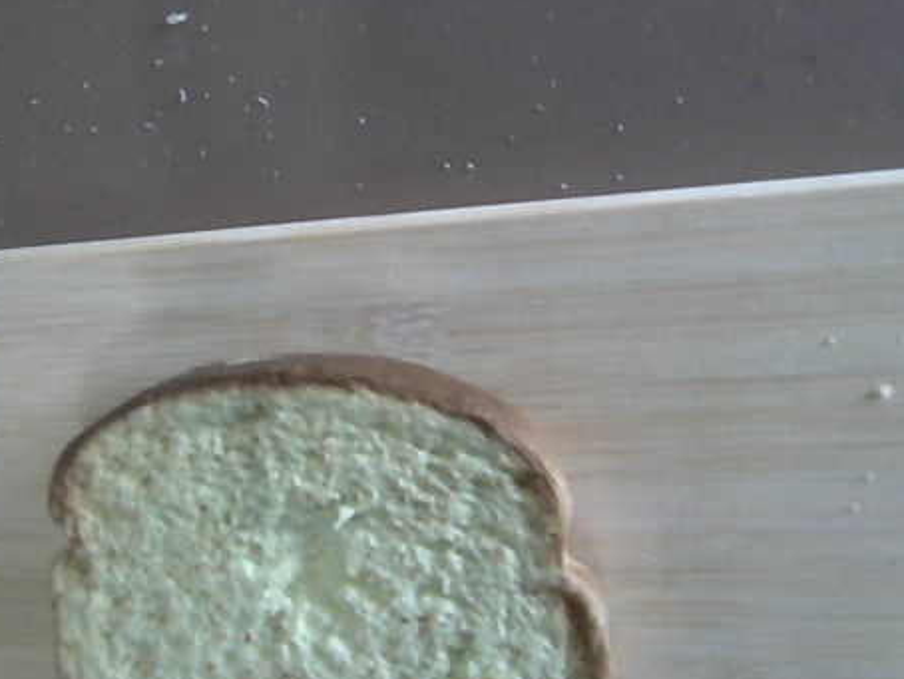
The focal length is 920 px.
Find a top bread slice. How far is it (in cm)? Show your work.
Position in the image: (313, 540)
Endpoints: (70, 540), (564, 540)
Size in pixels = 564 - 70 = 494 px
Actual size ≈ 9.9 cm
Depth = focal length * actual size / size in pixels = 920 * 9.9 / 494 = 18.4 cm
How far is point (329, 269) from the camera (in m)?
0.190
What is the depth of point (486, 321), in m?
0.184
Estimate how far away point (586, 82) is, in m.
0.189
